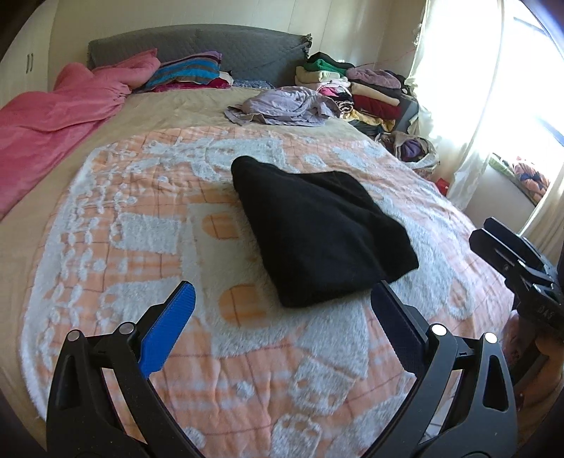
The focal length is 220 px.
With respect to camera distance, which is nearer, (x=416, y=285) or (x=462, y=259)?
(x=416, y=285)

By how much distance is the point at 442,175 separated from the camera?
1.393 meters

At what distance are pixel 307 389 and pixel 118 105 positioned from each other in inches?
49.15

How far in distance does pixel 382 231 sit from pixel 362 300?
9.0cm

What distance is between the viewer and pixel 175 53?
1250mm

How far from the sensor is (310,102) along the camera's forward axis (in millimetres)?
834

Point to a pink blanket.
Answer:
[60,113]

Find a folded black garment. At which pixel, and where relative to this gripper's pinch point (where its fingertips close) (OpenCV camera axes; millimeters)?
[317, 229], offset (38, -30, 94)

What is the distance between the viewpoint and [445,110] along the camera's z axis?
123.9cm

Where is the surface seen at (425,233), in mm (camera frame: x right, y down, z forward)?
(282, 16, 359)

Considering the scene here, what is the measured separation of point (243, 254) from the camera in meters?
0.261

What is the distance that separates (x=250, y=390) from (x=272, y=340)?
54 millimetres

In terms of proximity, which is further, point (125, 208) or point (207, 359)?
point (125, 208)

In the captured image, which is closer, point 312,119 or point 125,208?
point 125,208

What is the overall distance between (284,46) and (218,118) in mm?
1494

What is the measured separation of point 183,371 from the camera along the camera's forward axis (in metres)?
0.143

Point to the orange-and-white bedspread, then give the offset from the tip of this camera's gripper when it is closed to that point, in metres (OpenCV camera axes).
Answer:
[141,247], offset (-0.178, -0.006, 0.105)

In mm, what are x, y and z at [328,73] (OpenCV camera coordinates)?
(377, -1228, 1420)

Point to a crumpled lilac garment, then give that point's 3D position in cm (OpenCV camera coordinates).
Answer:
(286, 109), at (1.8, -45.3, 77.3)

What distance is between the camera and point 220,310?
19.8 cm

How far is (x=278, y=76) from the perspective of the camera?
1670 millimetres
